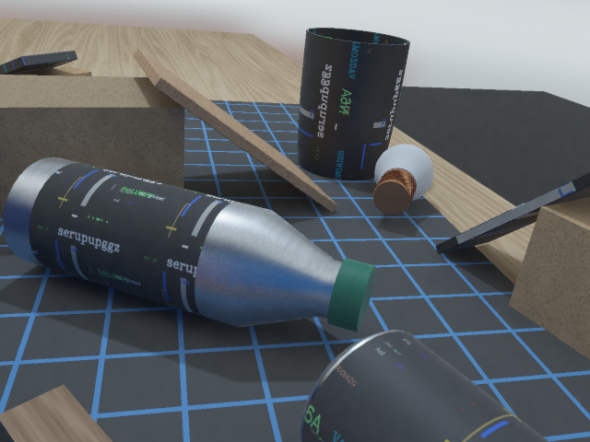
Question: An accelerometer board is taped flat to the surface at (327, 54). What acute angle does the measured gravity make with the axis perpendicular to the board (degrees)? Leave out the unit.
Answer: 90

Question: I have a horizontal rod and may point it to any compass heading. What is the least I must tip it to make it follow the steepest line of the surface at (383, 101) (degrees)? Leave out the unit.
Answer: 89

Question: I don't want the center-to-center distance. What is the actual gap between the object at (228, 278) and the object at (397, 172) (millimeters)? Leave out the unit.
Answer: 111

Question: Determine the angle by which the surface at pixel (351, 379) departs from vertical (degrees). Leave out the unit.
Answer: 53

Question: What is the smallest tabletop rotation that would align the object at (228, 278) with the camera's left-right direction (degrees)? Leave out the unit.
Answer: 20

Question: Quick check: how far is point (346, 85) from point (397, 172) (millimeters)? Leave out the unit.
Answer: 82

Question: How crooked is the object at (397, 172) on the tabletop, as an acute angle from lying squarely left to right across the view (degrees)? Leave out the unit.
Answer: 71

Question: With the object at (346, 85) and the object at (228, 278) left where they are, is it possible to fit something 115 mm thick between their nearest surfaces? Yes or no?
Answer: yes

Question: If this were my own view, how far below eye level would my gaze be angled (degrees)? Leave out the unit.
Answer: 26

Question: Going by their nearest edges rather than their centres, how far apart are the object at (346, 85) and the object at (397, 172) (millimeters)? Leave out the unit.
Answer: 17

